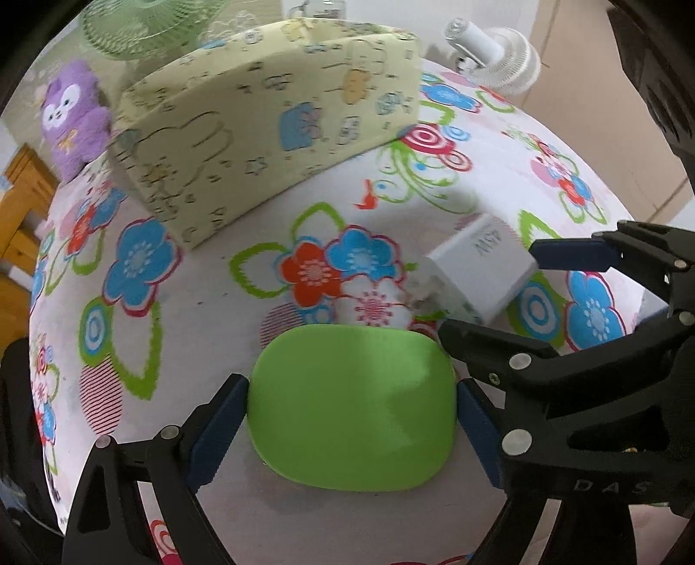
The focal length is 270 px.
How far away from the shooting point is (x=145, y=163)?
0.280 feet

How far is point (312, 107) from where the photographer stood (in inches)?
4.74

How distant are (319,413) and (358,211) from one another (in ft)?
0.396

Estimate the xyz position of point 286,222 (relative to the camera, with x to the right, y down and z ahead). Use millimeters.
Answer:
(-40, -51, 160)

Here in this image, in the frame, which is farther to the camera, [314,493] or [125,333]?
[125,333]

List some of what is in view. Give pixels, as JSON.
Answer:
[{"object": "purple plush toy", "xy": [74, 117]}]

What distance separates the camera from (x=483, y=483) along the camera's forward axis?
0.104 meters

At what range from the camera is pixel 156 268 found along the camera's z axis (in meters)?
0.150

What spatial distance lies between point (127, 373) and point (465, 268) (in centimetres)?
20.9

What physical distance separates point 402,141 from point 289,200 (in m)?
0.113

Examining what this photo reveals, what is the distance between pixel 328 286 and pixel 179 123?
0.116 metres

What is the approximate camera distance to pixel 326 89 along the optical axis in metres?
0.114

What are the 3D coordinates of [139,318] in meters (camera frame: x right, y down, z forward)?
(-0.140, 0.010, 0.137)

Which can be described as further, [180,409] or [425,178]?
[425,178]

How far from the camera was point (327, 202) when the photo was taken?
0.166 metres

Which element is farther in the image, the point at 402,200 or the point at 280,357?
the point at 402,200

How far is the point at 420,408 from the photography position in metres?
0.104

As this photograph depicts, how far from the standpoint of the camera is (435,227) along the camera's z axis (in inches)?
6.29
